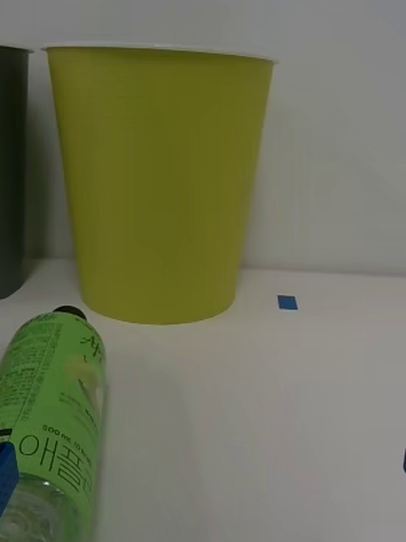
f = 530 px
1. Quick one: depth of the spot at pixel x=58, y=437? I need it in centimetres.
The camera is 22.5 centimetres from the spot at pixel x=58, y=437.
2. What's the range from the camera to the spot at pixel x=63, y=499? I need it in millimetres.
I'd estimate 204 millimetres.
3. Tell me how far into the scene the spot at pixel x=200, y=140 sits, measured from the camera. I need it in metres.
Close to 0.420 metres.
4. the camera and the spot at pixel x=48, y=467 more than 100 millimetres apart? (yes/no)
Yes.
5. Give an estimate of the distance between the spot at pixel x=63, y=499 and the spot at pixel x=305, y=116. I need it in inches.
About 19.6 inches, straight-line.
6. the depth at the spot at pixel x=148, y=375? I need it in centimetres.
Approximately 39.5 centimetres.
